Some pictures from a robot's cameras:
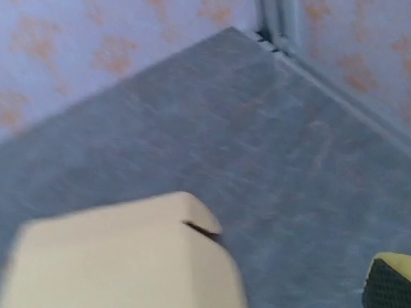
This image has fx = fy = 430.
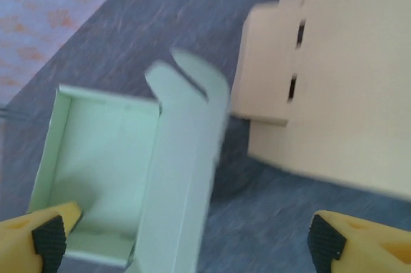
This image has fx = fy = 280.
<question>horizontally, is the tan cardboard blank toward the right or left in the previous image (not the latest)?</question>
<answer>left</answer>
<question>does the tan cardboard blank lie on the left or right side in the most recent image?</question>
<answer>right</answer>
